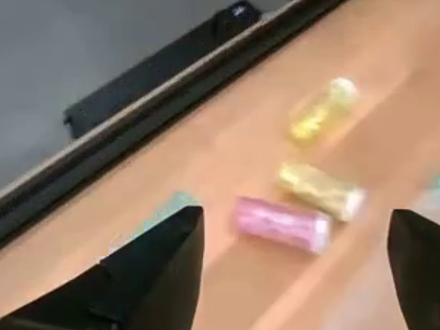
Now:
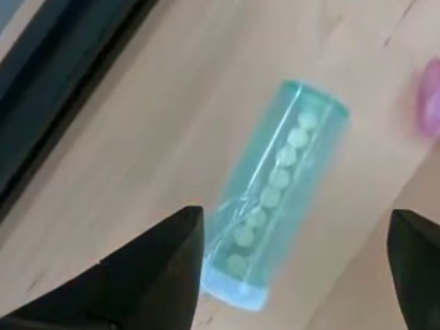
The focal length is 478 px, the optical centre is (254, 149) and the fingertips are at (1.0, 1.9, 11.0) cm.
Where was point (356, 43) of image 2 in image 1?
[212, 188]
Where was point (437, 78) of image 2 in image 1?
[241, 203]
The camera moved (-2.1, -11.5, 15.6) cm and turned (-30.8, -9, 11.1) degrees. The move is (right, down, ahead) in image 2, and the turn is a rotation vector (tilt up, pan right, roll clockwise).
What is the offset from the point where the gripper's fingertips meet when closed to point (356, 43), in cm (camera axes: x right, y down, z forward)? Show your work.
Match in image 1: (212, 188)
Lens distortion: small
With the camera's turn undone = (212, 188) rotated by (30.8, 9, -11.1) degrees = (270, -83)
Parallax in y = -83 - 43 = -126 px
Pixels from centre = -83 - 149 = -232 px
Depth = (focal length * move down - pixels from centre * move ahead) / parallax = (478 * (-11.5) - (-232) * 15.6) / (-126) = (-5497 - (-3619.2)) / (-126) = -1877.8 / (-126) = 14.9 cm
Right of the camera = (x - centre x) * depth / focal length = (356 - 254) * 14.9 / 478 = 3.2 cm
Down from the camera = (y - centre y) * depth / focal length = (43 - 149) * 14.9 / 478 = -3.3 cm
Offset = (right, down, depth) - fingertips = (3.2, -3.3, 14.9) - (1.0, 1.9, 11.0) = (2.2, -5.2, 3.9) cm
If I closed now, would that point be between the fingertips? no
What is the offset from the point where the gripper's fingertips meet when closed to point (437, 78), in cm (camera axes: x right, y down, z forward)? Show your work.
Match in image 1: (241, 203)
Lens distortion: small
With the camera's turn undone = (241, 203) rotated by (30.8, 9, -11.1) degrees = (305, -73)
Parallax in y = -73 - 78 = -151 px
Pixels from centre = -73 - 149 = -222 px
Depth = (focal length * move down - pixels from centre * move ahead) / parallax = (478 * (-11.5) - (-222) * 15.6) / (-151) = (-5497 - (-3463.2)) / (-151) = -2033.8 / (-151) = 13.5 cm
Right of the camera = (x - centre x) * depth / focal length = (437 - 254) * 13.5 / 478 = 5.2 cm
Down from the camera = (y - centre y) * depth / focal length = (78 - 149) * 13.5 / 478 = -2.0 cm
Offset = (right, down, depth) - fingertips = (5.2, -2.0, 13.5) - (1.0, 1.9, 11.0) = (4.2, -3.9, 2.5) cm
If I closed now, would that point be between the fingertips? no
